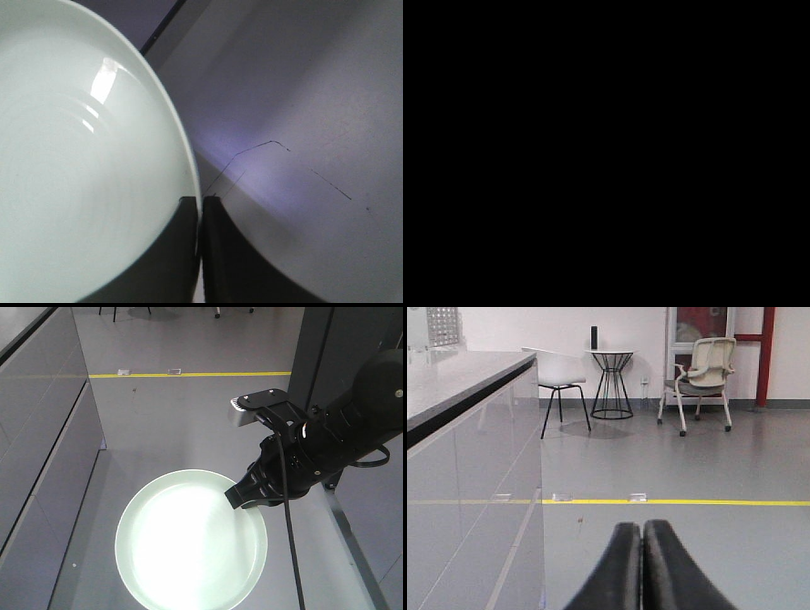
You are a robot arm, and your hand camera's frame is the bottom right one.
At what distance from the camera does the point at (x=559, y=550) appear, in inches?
87.6 in from the camera.
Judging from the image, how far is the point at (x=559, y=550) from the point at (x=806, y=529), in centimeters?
It comes to 135.8 cm.
